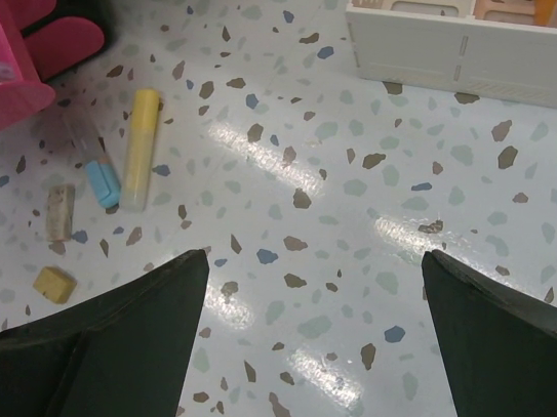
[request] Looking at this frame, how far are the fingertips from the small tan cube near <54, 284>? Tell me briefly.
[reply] About 12.9 in from the small tan cube near <54, 284>.
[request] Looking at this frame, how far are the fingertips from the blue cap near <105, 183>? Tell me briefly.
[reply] About 11.8 in from the blue cap near <105, 183>.
